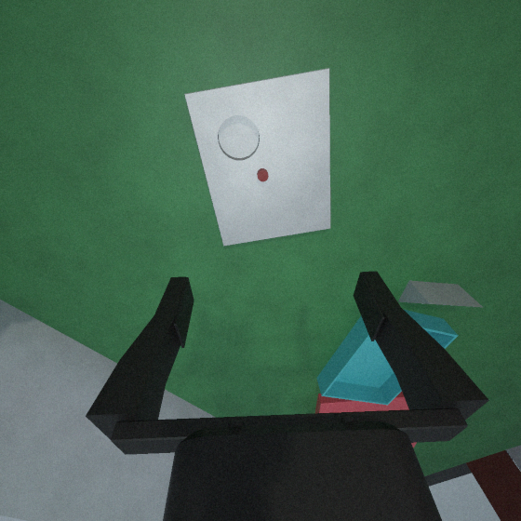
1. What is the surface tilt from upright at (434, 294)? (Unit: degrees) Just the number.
0
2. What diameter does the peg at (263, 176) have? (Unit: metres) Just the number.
0.010
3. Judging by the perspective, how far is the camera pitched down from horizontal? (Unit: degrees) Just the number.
57
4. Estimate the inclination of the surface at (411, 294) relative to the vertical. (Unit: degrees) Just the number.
0
